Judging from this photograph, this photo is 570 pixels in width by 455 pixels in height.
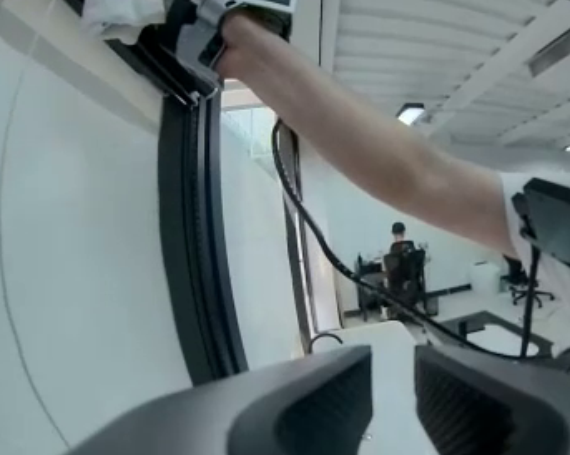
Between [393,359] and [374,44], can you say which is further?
[374,44]

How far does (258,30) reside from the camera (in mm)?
246

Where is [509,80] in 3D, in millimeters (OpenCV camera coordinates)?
(1998, -1462, 1505)

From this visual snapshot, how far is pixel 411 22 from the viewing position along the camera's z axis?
1.207 metres

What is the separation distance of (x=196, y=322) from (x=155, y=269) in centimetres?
11.6

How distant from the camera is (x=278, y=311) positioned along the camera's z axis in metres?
1.315

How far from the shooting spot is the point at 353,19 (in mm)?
1283

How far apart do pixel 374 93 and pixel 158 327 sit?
2516 mm

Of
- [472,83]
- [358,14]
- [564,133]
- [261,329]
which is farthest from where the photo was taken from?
[564,133]

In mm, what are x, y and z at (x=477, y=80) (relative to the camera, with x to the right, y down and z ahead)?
(1573, -1333, 1533)

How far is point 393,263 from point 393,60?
1768 millimetres

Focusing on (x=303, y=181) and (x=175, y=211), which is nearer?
(x=175, y=211)

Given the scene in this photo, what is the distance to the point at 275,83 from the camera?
0.892 ft

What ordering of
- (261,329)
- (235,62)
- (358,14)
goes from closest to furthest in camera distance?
1. (235,62)
2. (261,329)
3. (358,14)

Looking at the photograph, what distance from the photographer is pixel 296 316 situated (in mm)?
1833

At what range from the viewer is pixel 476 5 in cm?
90.4

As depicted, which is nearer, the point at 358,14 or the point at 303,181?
the point at 358,14

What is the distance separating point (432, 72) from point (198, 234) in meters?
2.290

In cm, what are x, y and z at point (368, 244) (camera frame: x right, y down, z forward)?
(97.4, 21.4, 286.8)

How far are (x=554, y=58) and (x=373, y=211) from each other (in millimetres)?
2415

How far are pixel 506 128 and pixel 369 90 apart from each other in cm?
232.3

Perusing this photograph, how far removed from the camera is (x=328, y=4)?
3.441ft

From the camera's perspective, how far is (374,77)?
6.200 feet
